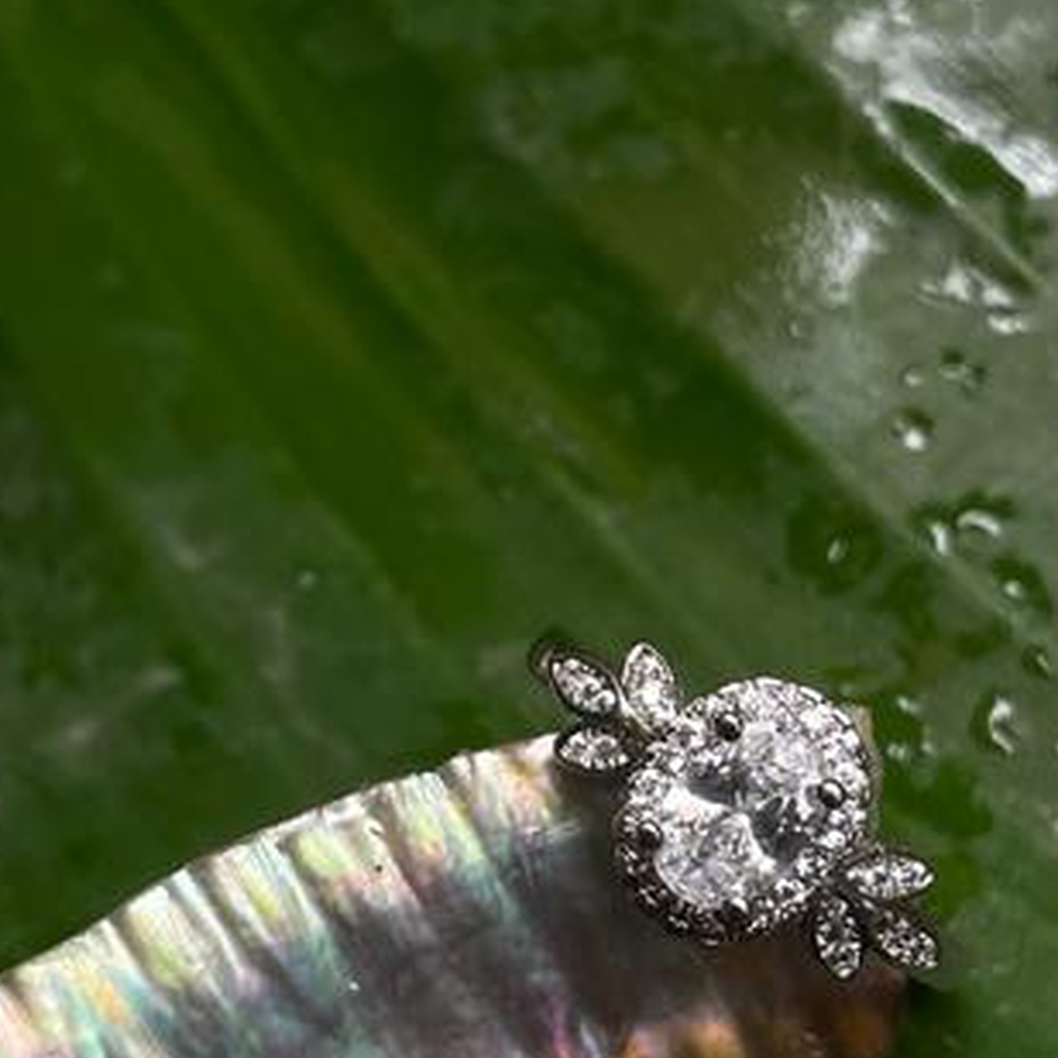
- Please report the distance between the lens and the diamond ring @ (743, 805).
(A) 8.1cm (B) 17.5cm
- B
